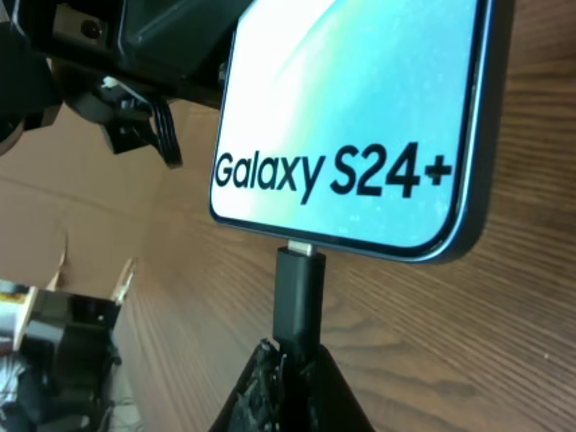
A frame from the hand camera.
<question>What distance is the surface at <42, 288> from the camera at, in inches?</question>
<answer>26.7</answer>
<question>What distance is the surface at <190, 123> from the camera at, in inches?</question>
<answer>27.7</answer>
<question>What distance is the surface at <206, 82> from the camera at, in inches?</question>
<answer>5.9</answer>
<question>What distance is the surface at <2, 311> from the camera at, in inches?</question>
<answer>123.0</answer>
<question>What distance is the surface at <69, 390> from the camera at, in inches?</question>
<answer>114.0</answer>
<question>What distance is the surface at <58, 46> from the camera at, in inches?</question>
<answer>5.2</answer>
